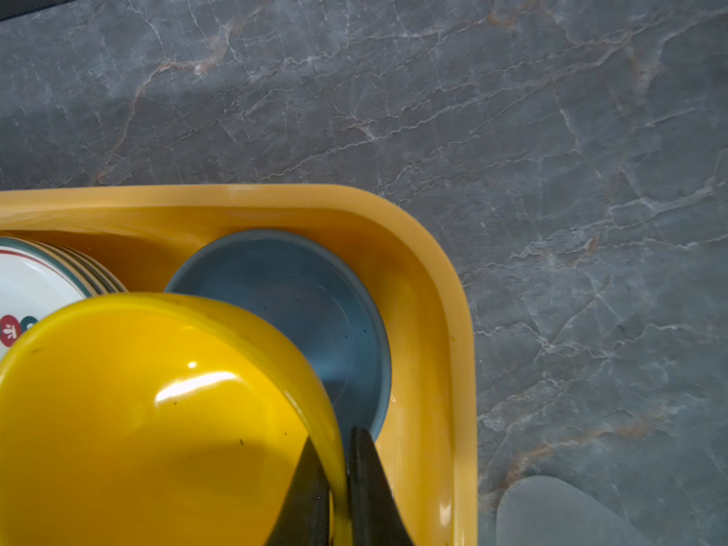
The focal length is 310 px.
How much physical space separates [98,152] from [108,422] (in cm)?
18.0

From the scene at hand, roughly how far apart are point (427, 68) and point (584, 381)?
176 mm

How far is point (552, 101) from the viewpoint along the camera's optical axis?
16.8 centimetres

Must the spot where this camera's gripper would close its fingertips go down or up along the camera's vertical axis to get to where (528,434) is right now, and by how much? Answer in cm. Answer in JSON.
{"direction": "down", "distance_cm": 3.0}

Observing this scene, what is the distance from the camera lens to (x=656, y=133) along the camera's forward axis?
0.165 metres

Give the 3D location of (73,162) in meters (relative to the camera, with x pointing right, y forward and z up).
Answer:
(-0.202, 0.193, 0.072)

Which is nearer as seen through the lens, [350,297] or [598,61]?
[350,297]

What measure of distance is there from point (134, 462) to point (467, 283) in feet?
0.549

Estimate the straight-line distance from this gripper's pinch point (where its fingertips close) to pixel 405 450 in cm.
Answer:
9.2

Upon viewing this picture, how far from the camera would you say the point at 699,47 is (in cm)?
16.2

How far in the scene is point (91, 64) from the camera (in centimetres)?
19.1

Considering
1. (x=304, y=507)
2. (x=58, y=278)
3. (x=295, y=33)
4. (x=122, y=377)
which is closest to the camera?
(x=304, y=507)

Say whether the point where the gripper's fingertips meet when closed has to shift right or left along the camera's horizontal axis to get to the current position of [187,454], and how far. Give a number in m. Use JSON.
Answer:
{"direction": "left", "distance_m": 0.058}

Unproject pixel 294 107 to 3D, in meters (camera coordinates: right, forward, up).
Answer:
(-0.043, 0.180, 0.093)

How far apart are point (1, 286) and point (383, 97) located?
0.809 ft

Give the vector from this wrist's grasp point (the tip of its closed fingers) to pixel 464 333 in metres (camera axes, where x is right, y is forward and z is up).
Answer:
(0.042, 0.008, 0.032)

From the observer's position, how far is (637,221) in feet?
0.544

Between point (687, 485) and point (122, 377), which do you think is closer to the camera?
point (122, 377)

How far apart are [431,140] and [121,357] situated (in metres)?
0.171

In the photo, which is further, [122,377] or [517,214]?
[517,214]

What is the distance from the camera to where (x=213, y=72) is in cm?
18.4

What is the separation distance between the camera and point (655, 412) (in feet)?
0.547

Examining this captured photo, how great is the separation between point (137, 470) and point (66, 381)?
4.1cm

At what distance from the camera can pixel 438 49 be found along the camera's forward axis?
0.566 ft

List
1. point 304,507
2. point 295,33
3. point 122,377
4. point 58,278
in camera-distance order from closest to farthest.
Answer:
point 304,507 < point 122,377 < point 58,278 < point 295,33

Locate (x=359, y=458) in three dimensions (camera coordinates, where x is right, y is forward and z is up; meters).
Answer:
(-0.002, 0.079, -0.045)

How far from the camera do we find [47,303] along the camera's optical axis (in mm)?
160
